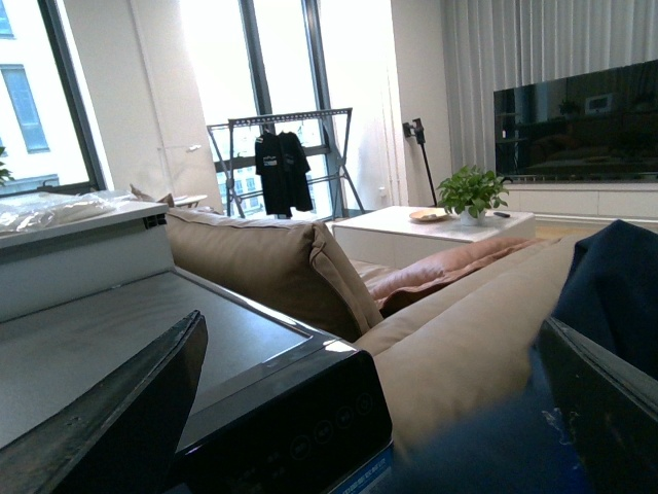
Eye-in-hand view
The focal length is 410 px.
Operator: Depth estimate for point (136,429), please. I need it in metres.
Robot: 0.072
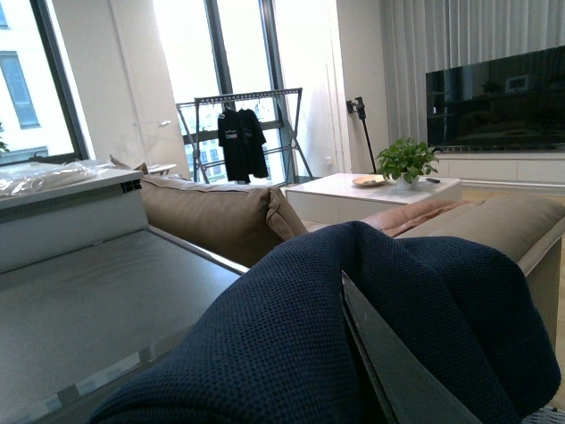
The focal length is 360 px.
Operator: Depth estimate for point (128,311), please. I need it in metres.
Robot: 0.380
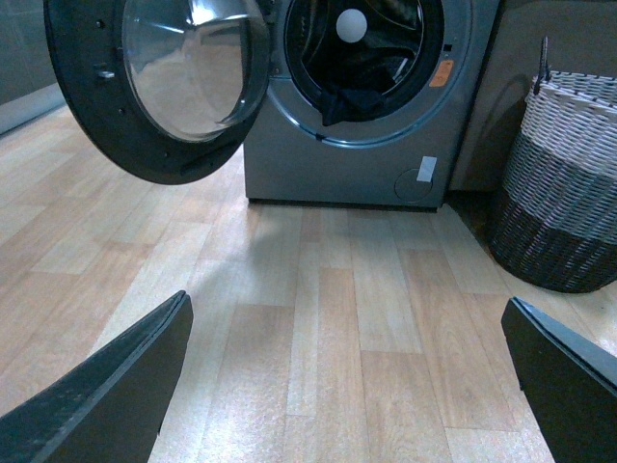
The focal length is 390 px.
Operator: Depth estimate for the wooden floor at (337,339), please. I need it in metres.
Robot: 0.791
